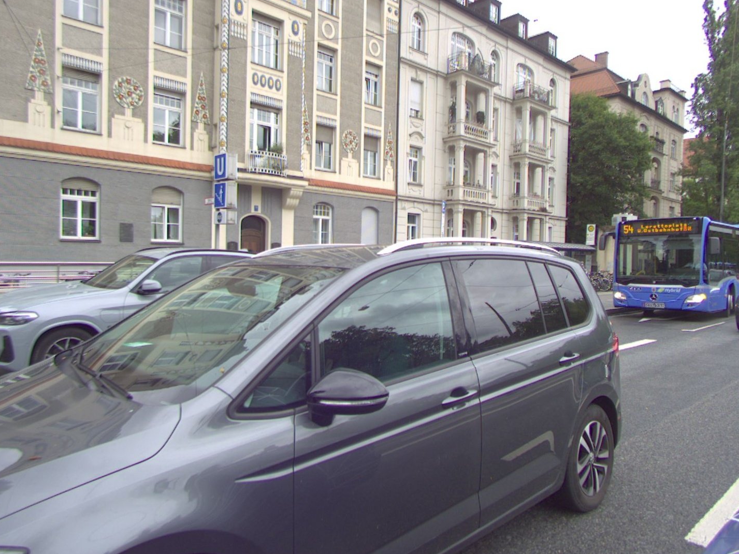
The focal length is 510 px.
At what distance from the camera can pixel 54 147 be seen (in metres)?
16.7

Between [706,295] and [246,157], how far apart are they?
54.7 feet

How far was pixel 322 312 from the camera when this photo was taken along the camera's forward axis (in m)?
3.23

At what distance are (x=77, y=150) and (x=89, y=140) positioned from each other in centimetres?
59

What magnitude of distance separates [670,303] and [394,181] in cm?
1626

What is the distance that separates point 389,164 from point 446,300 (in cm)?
2458

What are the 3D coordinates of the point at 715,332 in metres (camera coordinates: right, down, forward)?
(7.79, 1.19, 12.22)

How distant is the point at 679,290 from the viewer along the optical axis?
15280mm

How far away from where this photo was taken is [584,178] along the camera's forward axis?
42.1 m

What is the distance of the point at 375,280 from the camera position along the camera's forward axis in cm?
217

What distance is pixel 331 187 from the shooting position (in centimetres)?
2542

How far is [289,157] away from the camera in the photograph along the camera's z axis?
22.8m

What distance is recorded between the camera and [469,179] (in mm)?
31829

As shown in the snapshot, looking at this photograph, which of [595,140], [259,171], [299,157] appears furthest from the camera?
[595,140]

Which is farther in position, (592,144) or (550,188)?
(592,144)

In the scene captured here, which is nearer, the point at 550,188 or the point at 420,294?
the point at 420,294

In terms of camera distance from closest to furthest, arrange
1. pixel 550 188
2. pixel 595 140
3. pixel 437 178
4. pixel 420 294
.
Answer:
pixel 420 294 → pixel 437 178 → pixel 550 188 → pixel 595 140

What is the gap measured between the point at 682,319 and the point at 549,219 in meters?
24.6

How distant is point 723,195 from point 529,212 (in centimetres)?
2144

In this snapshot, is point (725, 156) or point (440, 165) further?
point (725, 156)

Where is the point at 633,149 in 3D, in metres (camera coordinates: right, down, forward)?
(20.16, -9.44, 40.79)

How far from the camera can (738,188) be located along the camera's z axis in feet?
155

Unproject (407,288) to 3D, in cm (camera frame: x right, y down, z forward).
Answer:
(20, 6, 276)
